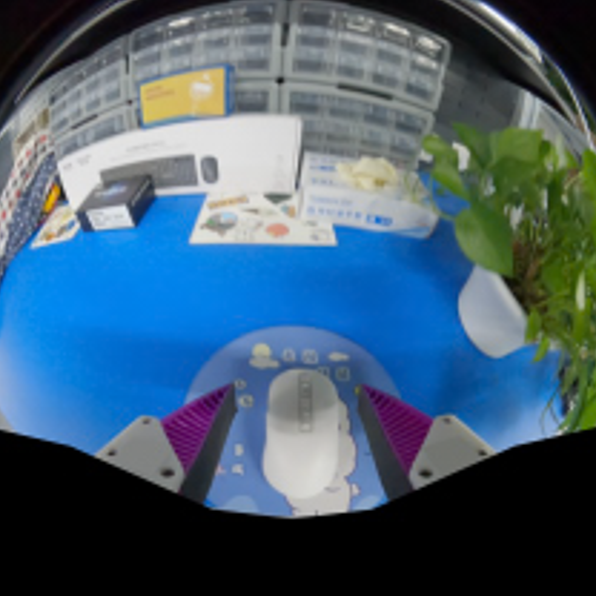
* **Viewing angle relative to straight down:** 35°
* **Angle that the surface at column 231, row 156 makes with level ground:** 89°
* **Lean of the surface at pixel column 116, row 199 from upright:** 85°
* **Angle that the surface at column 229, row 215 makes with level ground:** 1°
